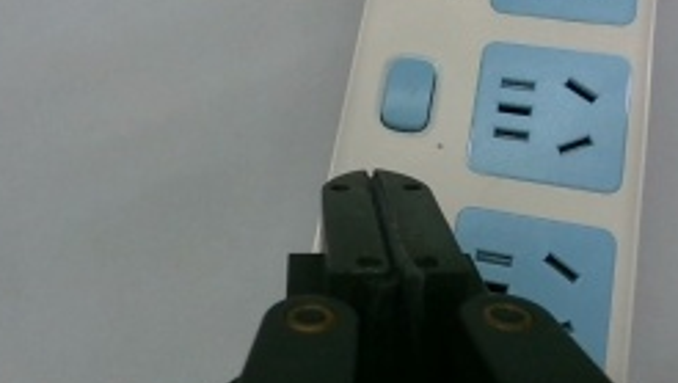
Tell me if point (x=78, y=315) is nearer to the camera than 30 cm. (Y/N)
Y
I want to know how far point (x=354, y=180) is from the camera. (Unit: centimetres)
About 11.5 cm
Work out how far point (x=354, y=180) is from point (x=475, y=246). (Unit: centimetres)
About 3.7 cm
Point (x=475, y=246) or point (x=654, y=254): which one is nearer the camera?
Point (x=475, y=246)
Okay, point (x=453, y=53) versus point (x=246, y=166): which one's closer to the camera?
Point (x=453, y=53)
